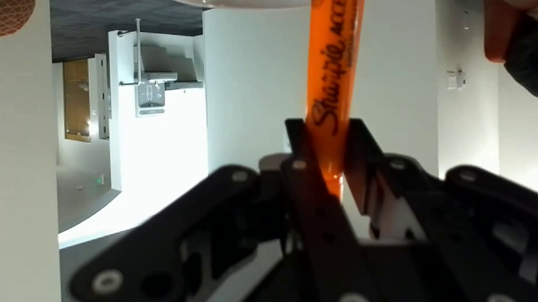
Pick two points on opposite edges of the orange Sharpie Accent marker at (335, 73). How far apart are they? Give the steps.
True span ≈ 1.6 cm
Edge pixels: (308, 71), (354, 75)
Span in pixels = √((354 − 308)² + (75 − 71)²) = 46 px
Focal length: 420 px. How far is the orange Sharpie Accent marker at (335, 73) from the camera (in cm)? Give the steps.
Distance = focal length × true span / span in pixels = 420 × 1.6 / 46 = 14.6 cm
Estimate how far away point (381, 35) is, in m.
3.21
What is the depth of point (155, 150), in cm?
550.9
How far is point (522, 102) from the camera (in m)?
3.60
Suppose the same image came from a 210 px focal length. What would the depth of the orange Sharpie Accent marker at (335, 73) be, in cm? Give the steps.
Distance = focal length × true span / span in pixels = 210 × 1.6 / 46 = 7.3 cm
